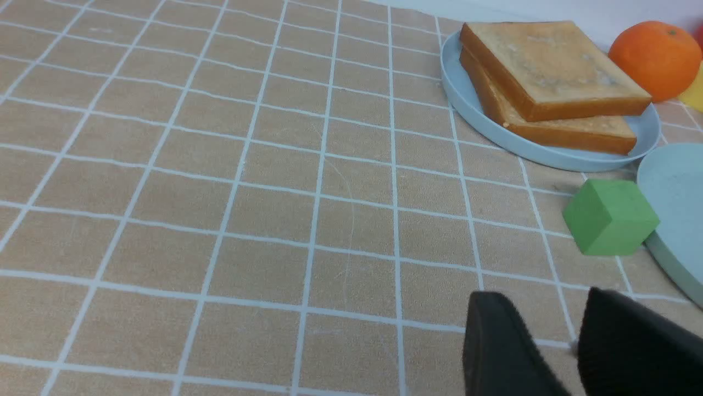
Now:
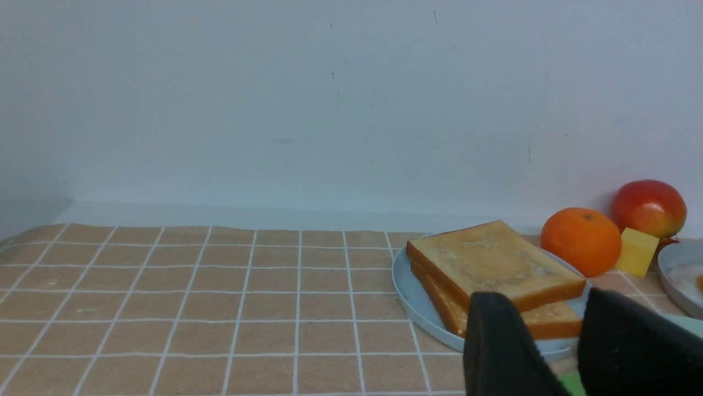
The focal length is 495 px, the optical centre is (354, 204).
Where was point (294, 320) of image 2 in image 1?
[327, 85]
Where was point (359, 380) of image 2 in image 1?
[390, 151]
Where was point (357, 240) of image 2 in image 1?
[403, 18]
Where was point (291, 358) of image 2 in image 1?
[320, 120]
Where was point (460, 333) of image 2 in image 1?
[506, 126]
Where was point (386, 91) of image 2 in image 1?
out of view
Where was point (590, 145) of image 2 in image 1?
out of view
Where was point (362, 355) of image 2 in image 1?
[396, 131]
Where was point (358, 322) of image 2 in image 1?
[395, 100]
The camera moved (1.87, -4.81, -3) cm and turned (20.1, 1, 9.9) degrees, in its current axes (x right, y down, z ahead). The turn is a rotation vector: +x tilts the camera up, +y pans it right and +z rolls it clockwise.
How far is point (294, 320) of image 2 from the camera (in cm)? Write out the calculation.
In image 1: (327, 85)
Lens distortion: small
With the camera's turn undone = (327, 85) rotated by (-20.1, -1, -9.9) degrees = (314, 267)
Disparity in y = 267 - 320 = -53 px
Pixels from centre = 267 - 204 = 63 px
Depth = (focal length · move down - pixels from centre · move ahead) / disparity = (495 · (-4.81) - 63 · (-3)) / (-53) = (-2380.95 - (-189)) / (-53) = -2191.95 / (-53) = 41.4 cm
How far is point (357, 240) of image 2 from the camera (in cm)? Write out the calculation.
In image 1: (403, 18)
Lens distortion: small
With the camera's turn undone = (403, 18) rotated by (-20.1, -1, -9.9) degrees = (375, 195)
Disparity in y = 195 - 240 = -45 px
Pixels from centre = 195 - 204 = -9 px
Depth = (focal length · move down - pixels from centre · move ahead) / disparity = (495 · (-4.81) - (-9) · (-3)) / (-45) = (-2380.95 - 27) / (-45) = -2407.95 / (-45) = 53.5 cm
